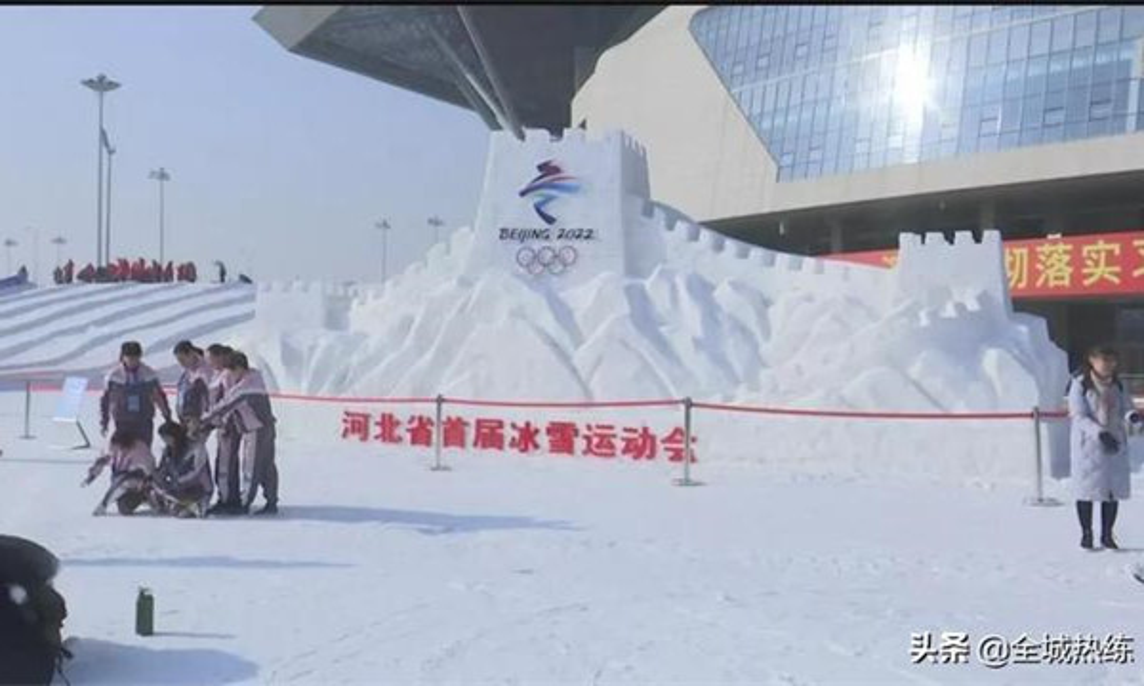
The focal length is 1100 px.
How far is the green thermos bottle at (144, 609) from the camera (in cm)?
485.2
